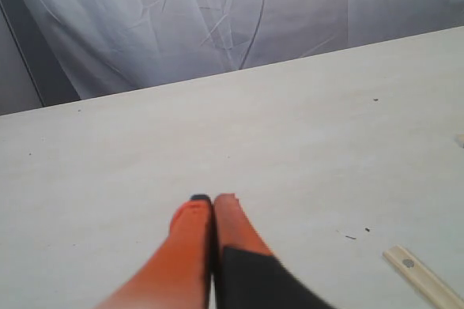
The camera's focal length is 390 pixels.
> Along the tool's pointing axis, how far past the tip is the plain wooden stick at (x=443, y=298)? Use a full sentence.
Moving straight along its axis, the tool tip reaches the level of the plain wooden stick at (x=443, y=298) after 11.5 cm.
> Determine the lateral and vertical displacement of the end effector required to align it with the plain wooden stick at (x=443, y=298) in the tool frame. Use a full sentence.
The in-plane displacement from the gripper axis to the plain wooden stick at (x=443, y=298) amounts to 16.4 cm right and 14.5 cm down.
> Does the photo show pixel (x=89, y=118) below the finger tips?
No.
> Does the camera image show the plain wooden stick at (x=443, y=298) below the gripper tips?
Yes.
